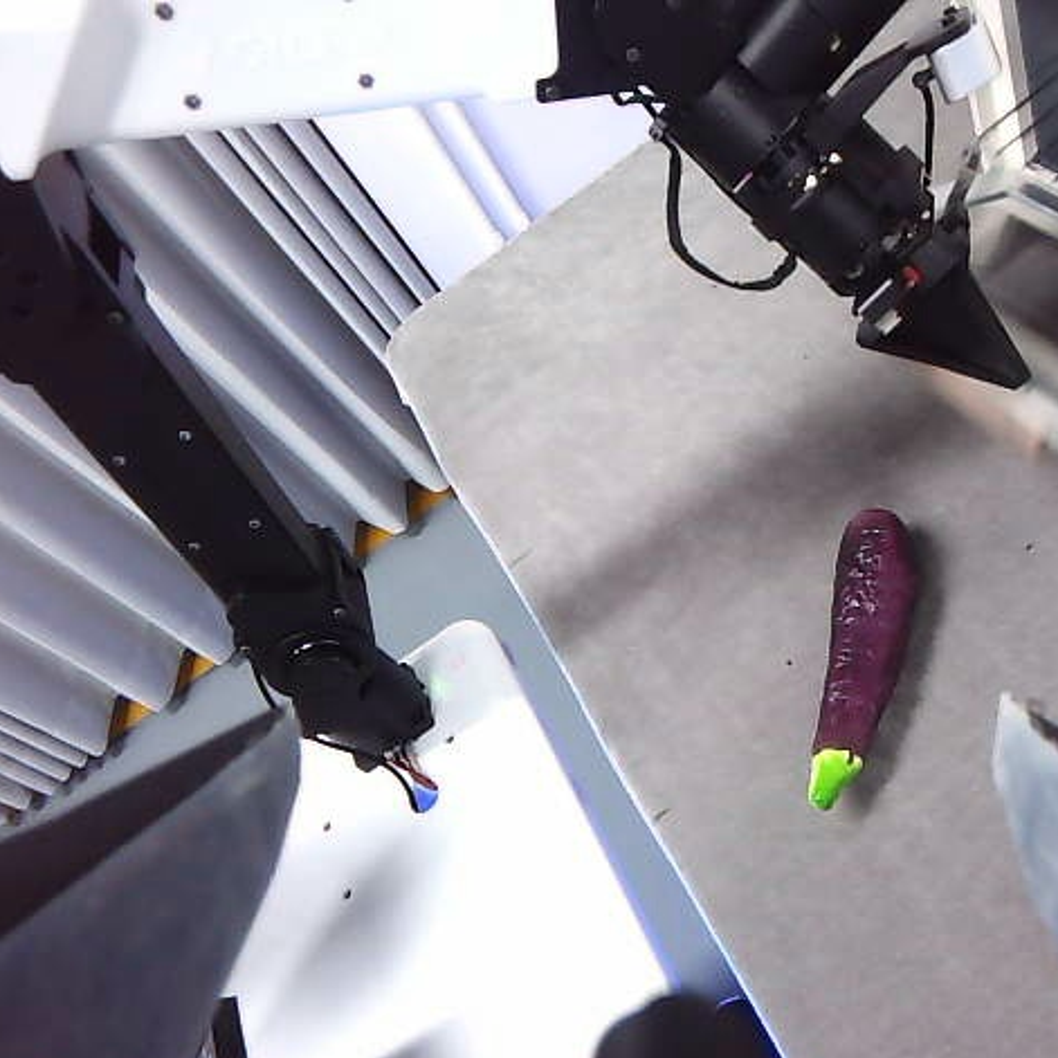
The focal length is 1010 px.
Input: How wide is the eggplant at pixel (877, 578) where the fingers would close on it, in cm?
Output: Best guess: 3.8 cm.
